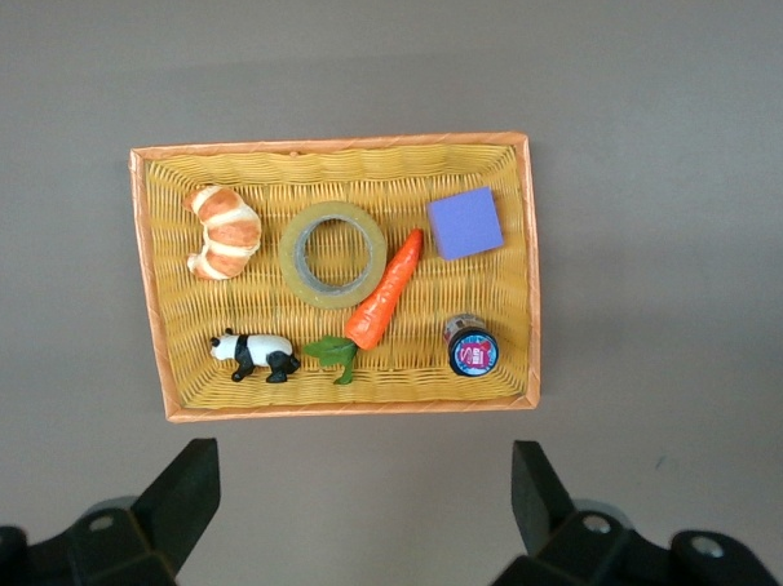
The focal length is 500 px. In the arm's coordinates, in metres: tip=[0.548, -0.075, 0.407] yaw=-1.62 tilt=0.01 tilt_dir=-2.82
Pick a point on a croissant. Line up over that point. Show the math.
Croissant: at (230, 223)
Where the gripper would land: (386, 308)
Offset right in the image ≈ -0.157 m
Offset up in the image ≈ 0.089 m
Image right, in the arm's axes = (cos(yaw), sin(yaw)) = (cos(-1.62), sin(-1.62)) = (-0.049, -0.999)
Image up, in the arm's axes = (-sin(yaw), cos(yaw)) = (0.999, -0.049)
Move = offset right * image right + offset up * image up = -0.157 * (-0.049, -0.999) + 0.089 * (0.999, -0.049) = (0.097, 0.152) m
New position = tip + move = (0.548, -0.075) + (0.097, 0.152) = (0.645, 0.077) m
Distance to move = sqrt(0.097^2 + 0.152^2) = 0.180 m
Lined up before the move (within 0.02 m)? 0.180 >= 0.02, so no
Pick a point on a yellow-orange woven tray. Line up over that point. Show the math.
Yellow-orange woven tray: at (390, 176)
Where the gripper would land: (386, 308)
Offset right in the image ≈ 0.007 m
Offset up in the image ≈ 0.140 m
Image right, in the arm's axes = (cos(yaw), sin(yaw)) = (cos(-1.62), sin(-1.62)) = (-0.049, -0.999)
Image up, in the arm's axes = (-sin(yaw), cos(yaw)) = (0.999, -0.049)
Move = offset right * image right + offset up * image up = 0.007 * (-0.049, -0.999) + 0.140 * (0.999, -0.049) = (0.140, -0.014) m
New position = tip + move = (0.548, -0.075) + (0.140, -0.014) = (0.688, -0.089) m
Distance to move = sqrt(0.140^2 + (-0.014)^2) = 0.141 m
Lined up before the move (within 0.02 m)? 0.141 >= 0.02, so no
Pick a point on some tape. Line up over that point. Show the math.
Tape: at (319, 294)
Where the gripper would land: (386, 308)
Offset right in the image ≈ -0.068 m
Offset up in the image ≈ 0.016 m
Image right, in the arm's axes = (cos(yaw), sin(yaw)) = (cos(-1.62), sin(-1.62)) = (-0.049, -0.999)
Image up, in the arm's axes = (-sin(yaw), cos(yaw)) = (0.999, -0.049)
Move = offset right * image right + offset up * image up = -0.068 * (-0.049, -0.999) + 0.016 * (0.999, -0.049) = (0.019, 0.067) m
New position = tip + move = (0.548, -0.075) + (0.019, 0.067) = (0.567, -0.008) m
Distance to move = sqrt(0.019^2 + 0.067^2) = 0.070 m
Lined up before the move (within 0.02 m)? 0.070 >= 0.02, so no
